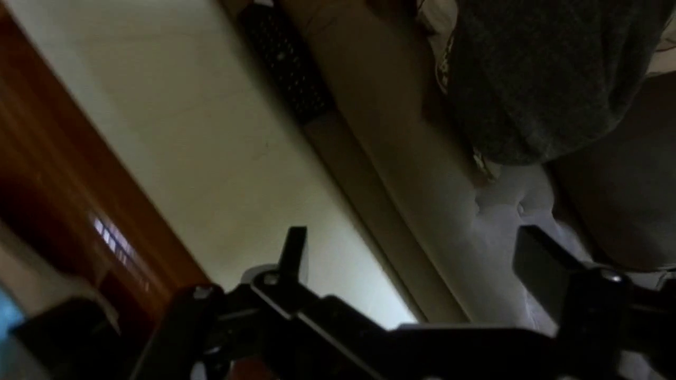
dist pixel (x=178, y=80) to the cloth near (x=533, y=79): 384 millimetres.
dist pixel (x=506, y=137) to pixel (x=167, y=43): 405 millimetres.
camera distance difference pixel (x=510, y=181) vs pixel (x=167, y=43): 207 millimetres.
the cloth near (x=533, y=79) depth value: 429 millimetres.
pixel (x=506, y=137) camera range: 479 millimetres.
range to pixel (x=600, y=236): 720 millimetres.
line length pixel (x=600, y=236) to pixel (x=510, y=181): 252 millimetres.
estimated depth of pixel (x=178, y=80): 404 millimetres.
